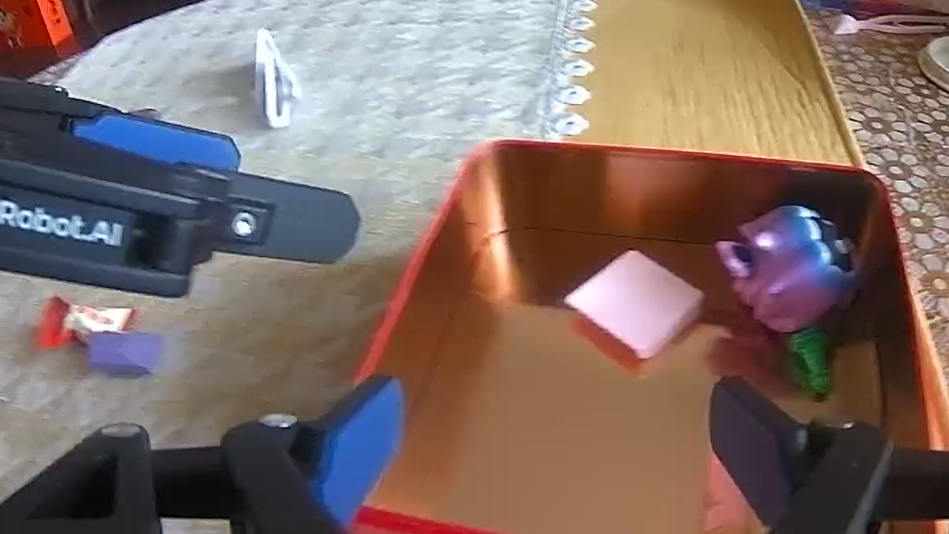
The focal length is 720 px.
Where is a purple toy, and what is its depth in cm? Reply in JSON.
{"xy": [790, 270], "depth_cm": 25.8}
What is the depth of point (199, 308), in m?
0.339
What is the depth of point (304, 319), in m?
0.328
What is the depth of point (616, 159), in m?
0.307
